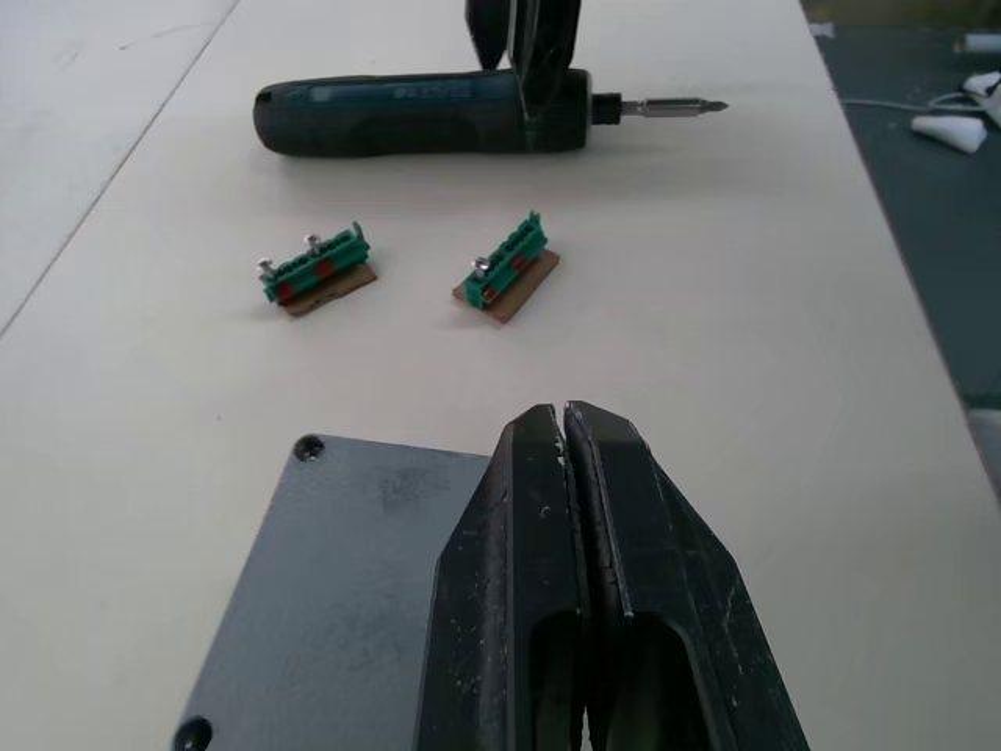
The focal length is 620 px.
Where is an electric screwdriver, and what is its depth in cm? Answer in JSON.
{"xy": [355, 116], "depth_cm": 30.0}
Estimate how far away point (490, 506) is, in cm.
7.0
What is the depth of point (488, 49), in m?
0.318
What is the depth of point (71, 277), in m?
0.290
